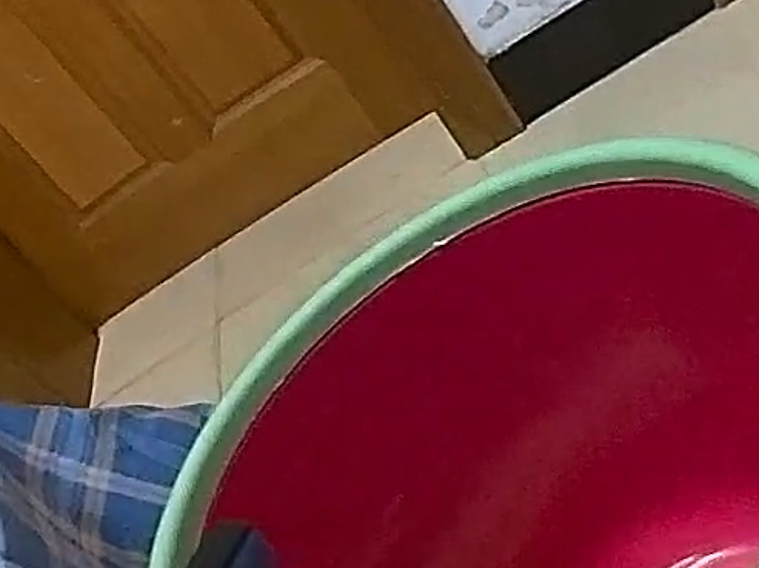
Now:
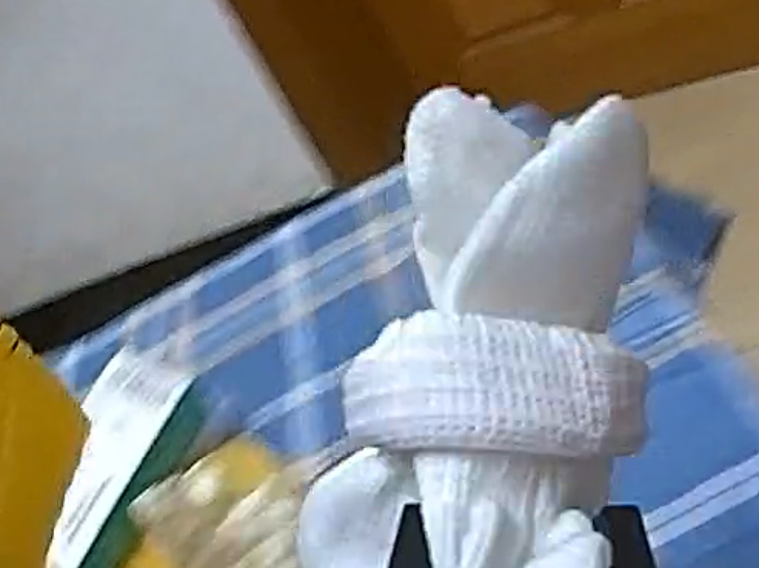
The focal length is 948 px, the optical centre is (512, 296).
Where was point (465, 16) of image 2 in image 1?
[70, 189]
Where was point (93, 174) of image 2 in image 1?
out of view
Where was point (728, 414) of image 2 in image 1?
out of view
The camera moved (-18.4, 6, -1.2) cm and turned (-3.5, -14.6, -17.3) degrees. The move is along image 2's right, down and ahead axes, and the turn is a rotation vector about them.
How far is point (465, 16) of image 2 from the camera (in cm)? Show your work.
Match in image 1: (70, 189)
Lens distortion: too large to triangulate
Estimated depth: about 162.0 cm
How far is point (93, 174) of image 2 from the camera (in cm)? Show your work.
Match in image 1: out of view, so can't triangulate
Estimated depth: about 164.5 cm
